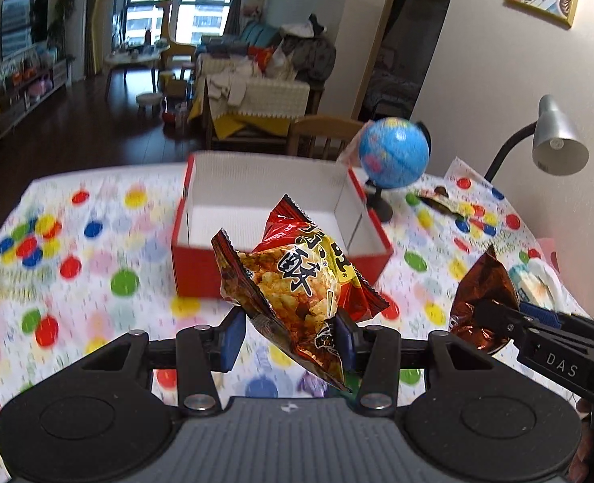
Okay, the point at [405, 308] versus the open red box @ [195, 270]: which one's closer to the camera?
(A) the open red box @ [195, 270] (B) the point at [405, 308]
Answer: A
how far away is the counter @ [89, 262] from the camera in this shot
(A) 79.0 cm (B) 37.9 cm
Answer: B
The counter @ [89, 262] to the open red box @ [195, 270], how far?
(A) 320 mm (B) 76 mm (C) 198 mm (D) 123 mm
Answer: C
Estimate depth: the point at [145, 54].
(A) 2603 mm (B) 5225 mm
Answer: A
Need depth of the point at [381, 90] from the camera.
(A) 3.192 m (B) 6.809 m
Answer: A
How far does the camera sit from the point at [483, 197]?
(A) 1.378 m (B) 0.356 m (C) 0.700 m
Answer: C
